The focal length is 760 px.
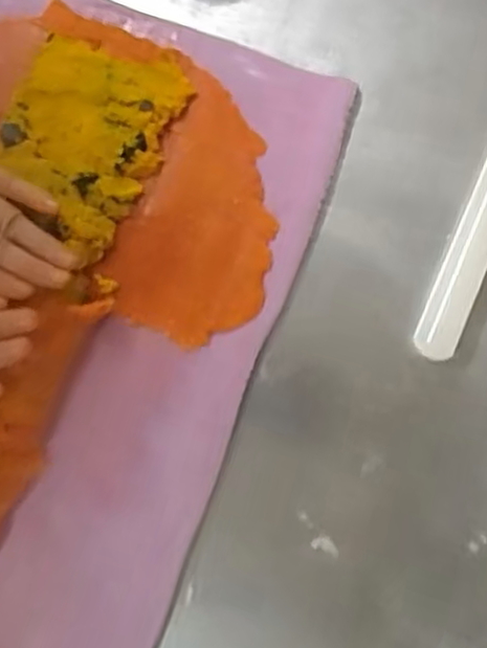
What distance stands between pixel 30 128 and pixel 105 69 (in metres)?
0.063

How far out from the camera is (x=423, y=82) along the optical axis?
0.493m

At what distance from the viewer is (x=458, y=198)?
48.1cm

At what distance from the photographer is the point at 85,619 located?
48.7 centimetres

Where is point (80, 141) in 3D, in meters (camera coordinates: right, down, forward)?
(-0.107, -0.119, 0.486)

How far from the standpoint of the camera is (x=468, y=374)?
0.478 meters

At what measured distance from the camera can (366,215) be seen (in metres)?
0.492

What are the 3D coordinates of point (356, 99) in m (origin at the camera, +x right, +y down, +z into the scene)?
(0.078, -0.154, 0.500)

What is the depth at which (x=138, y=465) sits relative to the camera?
1.627 feet

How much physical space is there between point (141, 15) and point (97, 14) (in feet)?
0.102

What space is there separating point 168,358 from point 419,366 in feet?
0.518

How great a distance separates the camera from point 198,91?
501 millimetres

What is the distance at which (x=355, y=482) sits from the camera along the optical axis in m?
0.479

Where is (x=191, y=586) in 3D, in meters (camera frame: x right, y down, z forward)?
(-0.030, 0.151, 0.483)

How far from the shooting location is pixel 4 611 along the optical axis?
491 mm

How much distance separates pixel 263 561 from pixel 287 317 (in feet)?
0.472

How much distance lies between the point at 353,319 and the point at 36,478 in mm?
220

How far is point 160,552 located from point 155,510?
0.93 inches
